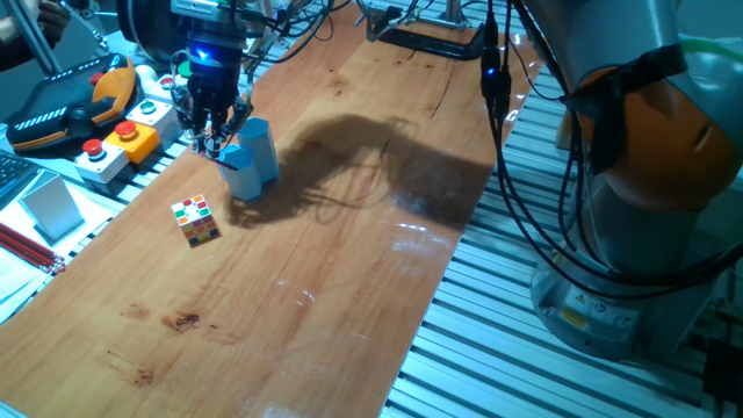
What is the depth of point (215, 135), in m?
0.843
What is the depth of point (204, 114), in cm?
85.6
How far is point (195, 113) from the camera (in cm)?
83.9
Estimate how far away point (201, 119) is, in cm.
86.6
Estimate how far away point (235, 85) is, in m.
0.827
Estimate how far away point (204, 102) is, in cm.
83.7
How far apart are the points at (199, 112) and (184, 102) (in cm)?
3.5
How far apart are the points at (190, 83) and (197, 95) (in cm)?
2.7
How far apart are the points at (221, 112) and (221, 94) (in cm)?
2.8
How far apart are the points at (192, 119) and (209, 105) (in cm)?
4.6
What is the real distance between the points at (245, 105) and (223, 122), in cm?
5.8
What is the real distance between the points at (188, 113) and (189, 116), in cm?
0.6
